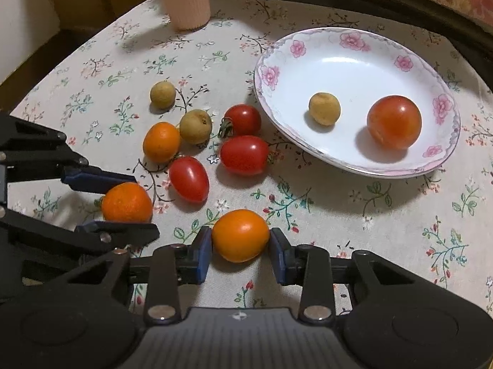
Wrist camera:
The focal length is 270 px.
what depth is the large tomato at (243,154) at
The depth is 18 cm.
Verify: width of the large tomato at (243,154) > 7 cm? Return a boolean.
false
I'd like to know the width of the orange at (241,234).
Something like 3 cm.
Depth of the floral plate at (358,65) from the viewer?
Estimated at 23 cm.
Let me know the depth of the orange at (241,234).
Looks like 13 cm.
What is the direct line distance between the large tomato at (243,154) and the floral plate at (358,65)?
About 16 cm.
